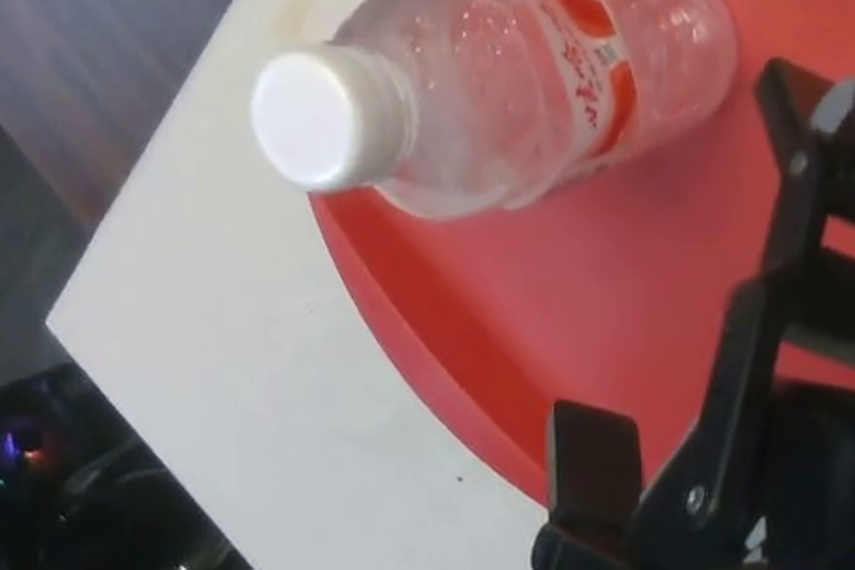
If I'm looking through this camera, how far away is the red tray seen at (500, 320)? That's 526 millimeters.
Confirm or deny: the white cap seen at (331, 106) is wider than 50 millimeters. No
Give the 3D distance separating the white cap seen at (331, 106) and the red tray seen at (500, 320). Best guess: 277 millimeters.
